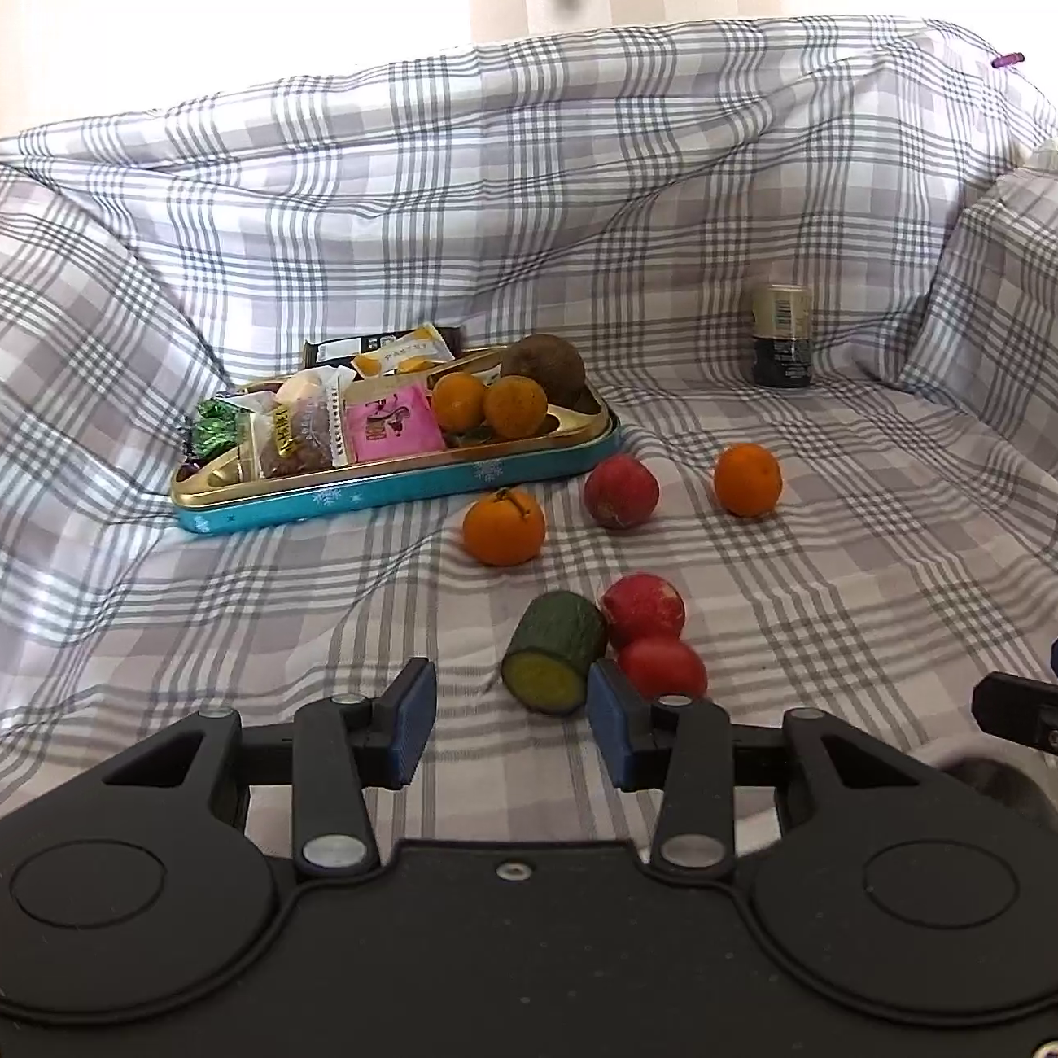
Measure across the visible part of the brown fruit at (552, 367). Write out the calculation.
True size: about 5.8 cm
Endpoints: (511, 345), (584, 385)
Size in the image = sqrt((584 - 511)^2 + (385 - 345)^2) = 83 px
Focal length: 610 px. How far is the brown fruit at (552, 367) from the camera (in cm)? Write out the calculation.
Depth = focal length * true size / size in the image = 610 * 5.8 / 83 = 42.6 cm
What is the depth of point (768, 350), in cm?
49.5
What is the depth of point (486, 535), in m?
0.31
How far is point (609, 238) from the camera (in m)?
0.49
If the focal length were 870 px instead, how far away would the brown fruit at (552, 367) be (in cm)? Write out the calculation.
Depth = focal length * true size / size in the image = 870 * 5.8 / 83 = 60.8 cm
